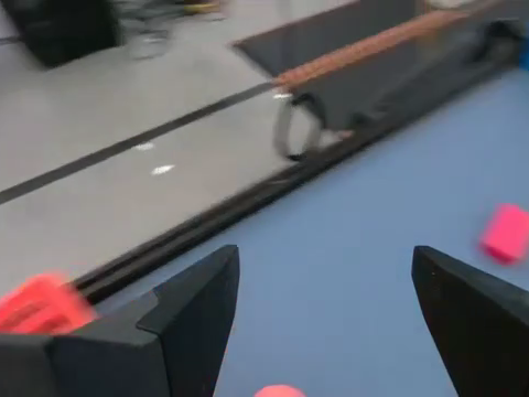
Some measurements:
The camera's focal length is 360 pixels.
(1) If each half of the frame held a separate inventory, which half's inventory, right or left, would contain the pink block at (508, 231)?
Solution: Right.
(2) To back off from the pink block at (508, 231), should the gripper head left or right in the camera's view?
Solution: Left.
